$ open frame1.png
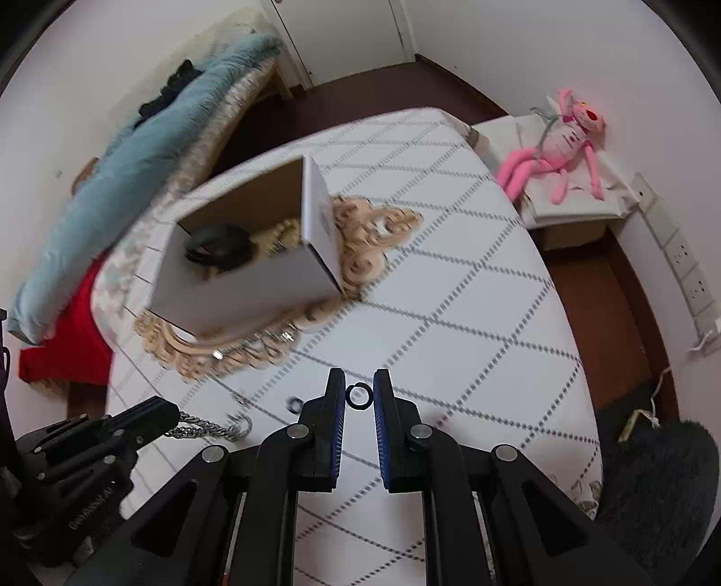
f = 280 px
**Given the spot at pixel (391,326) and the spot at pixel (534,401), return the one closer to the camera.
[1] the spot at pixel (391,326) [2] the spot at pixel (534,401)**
2

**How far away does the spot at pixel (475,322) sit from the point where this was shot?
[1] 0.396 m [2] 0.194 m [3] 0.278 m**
2

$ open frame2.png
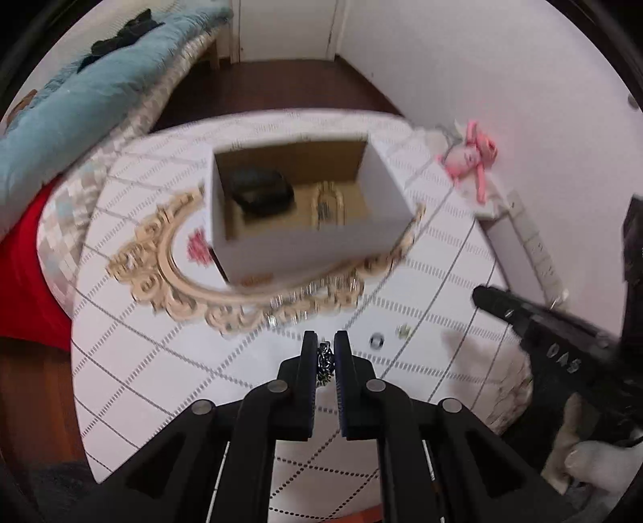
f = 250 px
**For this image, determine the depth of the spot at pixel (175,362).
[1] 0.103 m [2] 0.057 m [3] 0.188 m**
3

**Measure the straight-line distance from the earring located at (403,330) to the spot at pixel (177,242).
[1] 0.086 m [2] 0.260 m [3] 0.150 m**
2

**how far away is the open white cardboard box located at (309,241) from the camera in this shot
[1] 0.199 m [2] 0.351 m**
1

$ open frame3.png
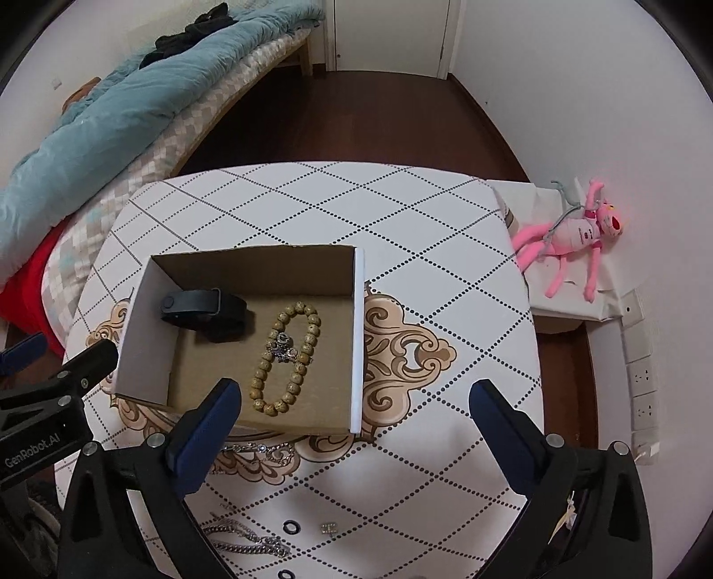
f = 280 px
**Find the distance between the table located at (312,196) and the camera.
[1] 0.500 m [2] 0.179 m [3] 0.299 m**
3

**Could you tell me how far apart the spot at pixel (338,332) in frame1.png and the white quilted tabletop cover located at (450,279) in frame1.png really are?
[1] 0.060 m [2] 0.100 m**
2

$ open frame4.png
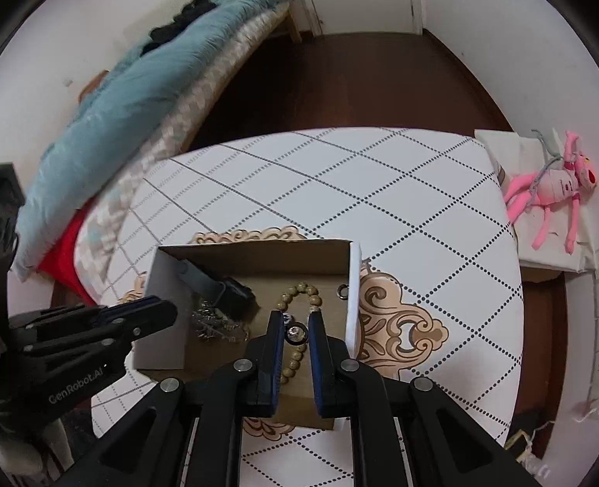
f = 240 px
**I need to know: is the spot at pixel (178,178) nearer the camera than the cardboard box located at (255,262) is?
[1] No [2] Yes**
1

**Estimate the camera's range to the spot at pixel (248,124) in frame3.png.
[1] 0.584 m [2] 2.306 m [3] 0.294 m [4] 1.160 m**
4

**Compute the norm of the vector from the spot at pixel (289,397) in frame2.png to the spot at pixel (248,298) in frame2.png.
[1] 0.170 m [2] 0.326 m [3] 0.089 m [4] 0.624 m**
1

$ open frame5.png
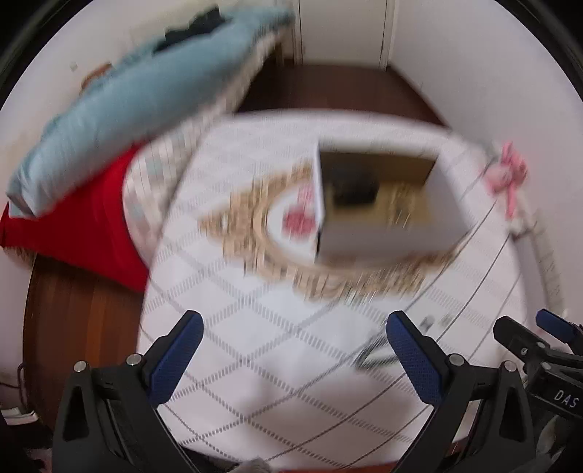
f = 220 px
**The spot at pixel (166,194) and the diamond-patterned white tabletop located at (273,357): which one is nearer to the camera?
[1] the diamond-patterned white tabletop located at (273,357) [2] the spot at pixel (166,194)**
1

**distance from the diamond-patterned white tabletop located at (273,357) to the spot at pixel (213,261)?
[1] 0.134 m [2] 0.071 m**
1

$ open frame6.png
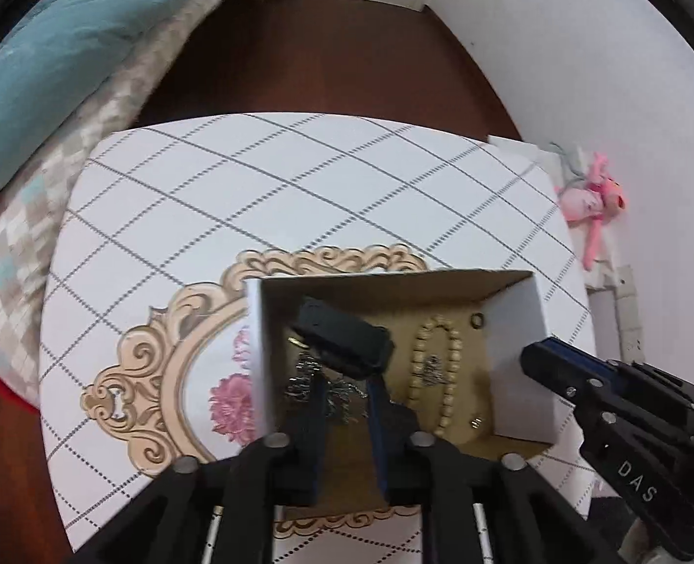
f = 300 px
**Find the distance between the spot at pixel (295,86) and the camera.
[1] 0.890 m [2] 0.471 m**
1

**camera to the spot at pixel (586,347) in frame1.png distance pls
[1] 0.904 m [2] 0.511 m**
2

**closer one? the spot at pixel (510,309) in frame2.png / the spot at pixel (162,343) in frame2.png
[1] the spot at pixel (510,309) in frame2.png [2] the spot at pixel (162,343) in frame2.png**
1

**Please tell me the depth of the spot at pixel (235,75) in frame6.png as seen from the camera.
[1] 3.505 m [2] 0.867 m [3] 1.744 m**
2

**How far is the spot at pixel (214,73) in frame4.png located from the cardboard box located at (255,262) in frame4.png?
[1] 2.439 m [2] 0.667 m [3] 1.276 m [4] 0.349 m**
2

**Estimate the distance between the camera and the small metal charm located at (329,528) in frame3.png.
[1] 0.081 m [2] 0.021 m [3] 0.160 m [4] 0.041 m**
3

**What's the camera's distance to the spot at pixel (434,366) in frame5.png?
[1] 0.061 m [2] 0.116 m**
1

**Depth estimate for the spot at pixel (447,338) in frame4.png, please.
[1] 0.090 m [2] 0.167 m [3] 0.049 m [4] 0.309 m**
2

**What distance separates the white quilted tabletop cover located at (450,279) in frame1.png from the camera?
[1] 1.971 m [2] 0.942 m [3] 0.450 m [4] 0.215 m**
4

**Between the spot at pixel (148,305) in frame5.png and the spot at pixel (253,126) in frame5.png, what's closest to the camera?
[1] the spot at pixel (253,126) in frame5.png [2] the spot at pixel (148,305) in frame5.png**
2

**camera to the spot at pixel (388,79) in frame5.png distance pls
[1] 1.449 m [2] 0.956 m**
1

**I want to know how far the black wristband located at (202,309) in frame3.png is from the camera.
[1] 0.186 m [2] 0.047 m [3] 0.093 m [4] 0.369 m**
1

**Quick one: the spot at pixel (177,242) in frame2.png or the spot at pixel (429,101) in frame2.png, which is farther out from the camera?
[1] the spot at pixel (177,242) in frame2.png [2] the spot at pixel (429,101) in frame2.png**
2

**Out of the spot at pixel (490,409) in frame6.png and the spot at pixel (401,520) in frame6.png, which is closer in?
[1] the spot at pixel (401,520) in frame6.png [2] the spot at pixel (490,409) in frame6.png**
1

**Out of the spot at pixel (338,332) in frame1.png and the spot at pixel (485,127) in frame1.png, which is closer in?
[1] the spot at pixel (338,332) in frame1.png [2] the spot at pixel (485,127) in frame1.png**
1

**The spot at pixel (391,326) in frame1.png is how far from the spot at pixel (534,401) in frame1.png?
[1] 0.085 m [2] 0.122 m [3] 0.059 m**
2

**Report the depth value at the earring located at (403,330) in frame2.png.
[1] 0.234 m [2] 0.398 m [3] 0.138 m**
1

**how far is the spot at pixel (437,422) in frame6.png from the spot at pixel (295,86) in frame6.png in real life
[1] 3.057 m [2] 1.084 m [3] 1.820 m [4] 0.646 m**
2

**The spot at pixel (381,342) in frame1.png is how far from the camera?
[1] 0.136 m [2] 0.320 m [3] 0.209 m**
3

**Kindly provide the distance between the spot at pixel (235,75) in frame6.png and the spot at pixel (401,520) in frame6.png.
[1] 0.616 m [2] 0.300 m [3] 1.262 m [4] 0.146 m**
3

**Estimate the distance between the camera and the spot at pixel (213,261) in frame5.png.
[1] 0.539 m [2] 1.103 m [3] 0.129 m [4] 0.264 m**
4

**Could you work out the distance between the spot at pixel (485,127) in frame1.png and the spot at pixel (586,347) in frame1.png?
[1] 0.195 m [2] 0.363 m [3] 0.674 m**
3

